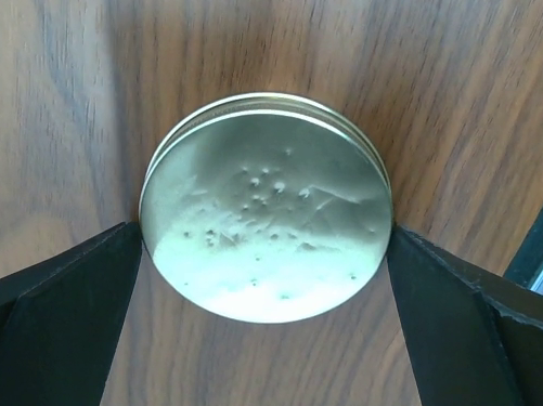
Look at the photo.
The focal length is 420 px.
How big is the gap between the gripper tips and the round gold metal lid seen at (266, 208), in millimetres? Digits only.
23
